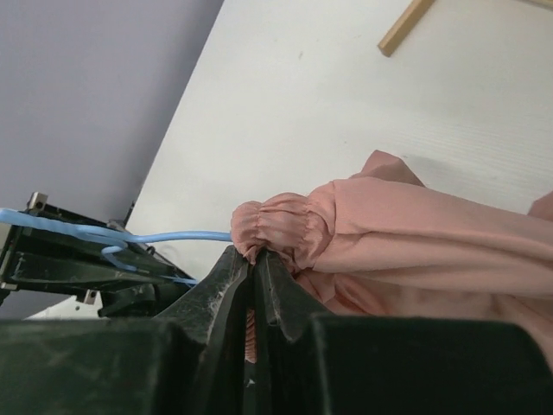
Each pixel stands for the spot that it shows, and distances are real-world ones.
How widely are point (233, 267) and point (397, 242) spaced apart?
0.08 m

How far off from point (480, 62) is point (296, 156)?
275 millimetres

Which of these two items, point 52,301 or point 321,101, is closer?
point 321,101

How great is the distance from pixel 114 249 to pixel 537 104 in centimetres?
48.0

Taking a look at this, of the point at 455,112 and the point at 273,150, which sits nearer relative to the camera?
the point at 455,112

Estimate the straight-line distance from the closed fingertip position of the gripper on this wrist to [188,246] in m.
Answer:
0.56

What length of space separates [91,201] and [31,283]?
1.728ft

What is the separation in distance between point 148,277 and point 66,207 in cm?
51.7

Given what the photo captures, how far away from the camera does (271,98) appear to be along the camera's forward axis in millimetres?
655

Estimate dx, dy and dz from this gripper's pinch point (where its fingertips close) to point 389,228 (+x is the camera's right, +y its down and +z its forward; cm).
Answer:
(5.8, -0.9, 1.2)

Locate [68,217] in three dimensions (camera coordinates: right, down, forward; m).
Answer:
(-0.188, 0.009, 0.327)

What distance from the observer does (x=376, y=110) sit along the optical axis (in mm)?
542

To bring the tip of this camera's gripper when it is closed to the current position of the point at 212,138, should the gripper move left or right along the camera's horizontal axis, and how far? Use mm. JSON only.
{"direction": "left", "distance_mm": 115}

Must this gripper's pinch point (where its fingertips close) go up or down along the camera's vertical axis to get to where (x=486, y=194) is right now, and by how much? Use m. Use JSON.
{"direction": "up", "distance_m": 0.033}

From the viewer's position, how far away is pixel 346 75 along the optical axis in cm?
58.4

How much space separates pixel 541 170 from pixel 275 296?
44.1 centimetres

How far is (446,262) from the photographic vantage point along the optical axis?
0.555 ft

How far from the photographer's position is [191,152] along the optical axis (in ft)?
2.42

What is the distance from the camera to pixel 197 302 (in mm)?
86

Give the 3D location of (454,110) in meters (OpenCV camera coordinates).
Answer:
(0.227, -0.124, 0.484)

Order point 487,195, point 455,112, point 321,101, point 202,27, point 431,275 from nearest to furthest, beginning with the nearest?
1. point 431,275
2. point 487,195
3. point 455,112
4. point 321,101
5. point 202,27

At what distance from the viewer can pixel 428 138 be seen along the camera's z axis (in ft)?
1.62

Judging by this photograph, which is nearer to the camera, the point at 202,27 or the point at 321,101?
the point at 321,101

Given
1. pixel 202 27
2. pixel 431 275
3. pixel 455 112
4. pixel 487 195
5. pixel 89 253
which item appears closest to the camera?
pixel 431 275

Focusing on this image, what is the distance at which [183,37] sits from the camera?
803 mm

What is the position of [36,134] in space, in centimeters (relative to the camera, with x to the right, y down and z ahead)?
(-43.0, -13.1, 64.2)

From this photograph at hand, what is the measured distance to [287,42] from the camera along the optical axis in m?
0.67
